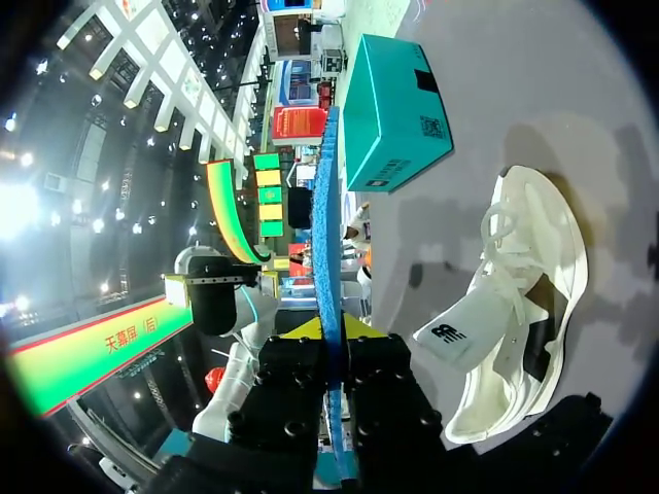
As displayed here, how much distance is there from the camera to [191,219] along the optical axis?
5947mm

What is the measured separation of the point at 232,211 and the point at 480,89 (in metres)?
7.836

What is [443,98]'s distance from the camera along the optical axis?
315 millimetres

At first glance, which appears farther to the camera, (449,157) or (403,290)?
(403,290)

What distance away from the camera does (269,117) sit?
749.8cm

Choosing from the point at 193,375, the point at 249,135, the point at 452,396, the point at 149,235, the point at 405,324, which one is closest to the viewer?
the point at 452,396

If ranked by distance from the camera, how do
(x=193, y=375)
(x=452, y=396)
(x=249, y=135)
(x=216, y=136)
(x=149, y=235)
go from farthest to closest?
(x=249, y=135), (x=216, y=136), (x=193, y=375), (x=149, y=235), (x=452, y=396)

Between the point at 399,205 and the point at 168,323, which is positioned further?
the point at 168,323

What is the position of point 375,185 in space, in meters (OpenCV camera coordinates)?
(0.115, -0.142, 0.591)

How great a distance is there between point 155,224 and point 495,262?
21.541 feet

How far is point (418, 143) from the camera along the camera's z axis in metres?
0.323

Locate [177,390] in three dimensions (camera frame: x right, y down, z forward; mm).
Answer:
(-4717, 4649, 4021)

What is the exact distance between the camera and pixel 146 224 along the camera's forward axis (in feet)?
13.462

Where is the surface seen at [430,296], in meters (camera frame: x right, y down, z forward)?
(0.209, 0.131, 0.427)

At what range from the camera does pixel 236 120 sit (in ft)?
23.058

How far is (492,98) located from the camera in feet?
0.645

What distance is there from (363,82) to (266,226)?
764.4cm

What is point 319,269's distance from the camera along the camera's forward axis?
81mm

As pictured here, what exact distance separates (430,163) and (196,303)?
0.474 meters

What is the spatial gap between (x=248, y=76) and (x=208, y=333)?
32.794ft

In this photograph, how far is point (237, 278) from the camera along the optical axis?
10.31 inches

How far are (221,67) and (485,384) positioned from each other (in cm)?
973.1

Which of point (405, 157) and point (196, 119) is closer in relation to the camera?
point (405, 157)
